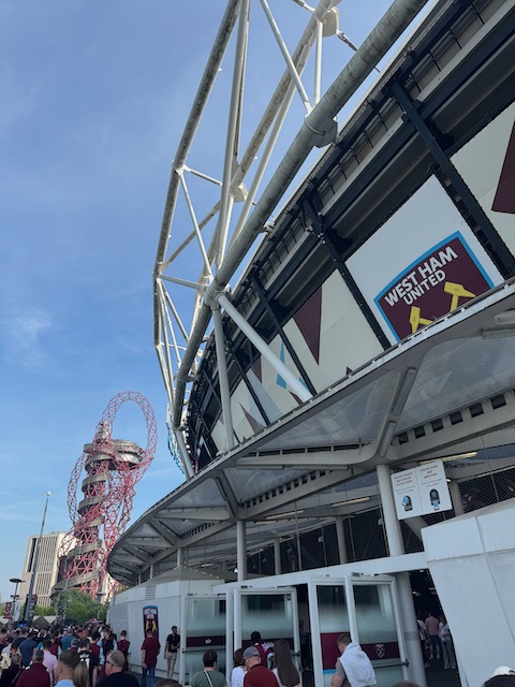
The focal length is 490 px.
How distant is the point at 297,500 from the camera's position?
17141 mm

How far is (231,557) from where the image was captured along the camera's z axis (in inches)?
1222

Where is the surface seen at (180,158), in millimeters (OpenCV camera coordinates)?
(-3513, -8475, 22406)

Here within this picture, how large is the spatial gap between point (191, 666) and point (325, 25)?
1960 cm

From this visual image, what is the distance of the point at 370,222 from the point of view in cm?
1413

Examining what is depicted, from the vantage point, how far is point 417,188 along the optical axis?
39.5 feet

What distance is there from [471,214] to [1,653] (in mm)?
13639

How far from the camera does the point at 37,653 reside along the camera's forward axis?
23.4 feet

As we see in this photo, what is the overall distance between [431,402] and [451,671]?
28.1 feet

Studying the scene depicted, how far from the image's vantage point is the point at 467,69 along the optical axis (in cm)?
1064

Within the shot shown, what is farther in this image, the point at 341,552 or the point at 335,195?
the point at 341,552

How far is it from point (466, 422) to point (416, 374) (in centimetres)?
309

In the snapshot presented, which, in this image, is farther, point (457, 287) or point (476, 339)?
point (457, 287)

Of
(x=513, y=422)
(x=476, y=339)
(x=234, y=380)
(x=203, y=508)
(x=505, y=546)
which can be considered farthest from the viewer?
(x=234, y=380)

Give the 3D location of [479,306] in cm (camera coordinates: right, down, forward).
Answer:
(301, -50, 665)

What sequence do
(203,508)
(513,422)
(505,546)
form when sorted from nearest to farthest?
(505,546) → (513,422) → (203,508)

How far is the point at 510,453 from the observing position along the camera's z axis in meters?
12.1

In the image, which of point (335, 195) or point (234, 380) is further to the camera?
point (234, 380)

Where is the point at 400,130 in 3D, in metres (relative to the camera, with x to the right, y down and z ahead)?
(3.49, -5.19, 11.92)

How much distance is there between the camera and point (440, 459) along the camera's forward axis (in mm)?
11086

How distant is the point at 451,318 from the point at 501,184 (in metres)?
5.35

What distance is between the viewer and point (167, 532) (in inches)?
949

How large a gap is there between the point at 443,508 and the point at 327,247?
763 cm
